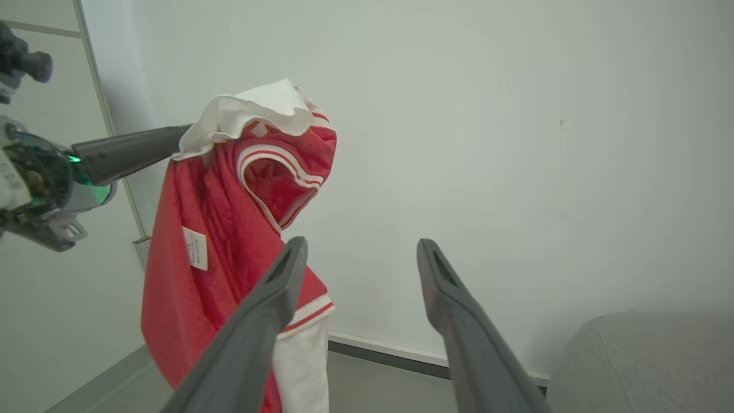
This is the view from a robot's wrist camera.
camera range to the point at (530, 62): 433 mm.
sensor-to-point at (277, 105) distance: 186 mm.
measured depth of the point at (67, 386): 636 mm.
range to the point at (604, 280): 492 mm.
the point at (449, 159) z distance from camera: 532 mm.
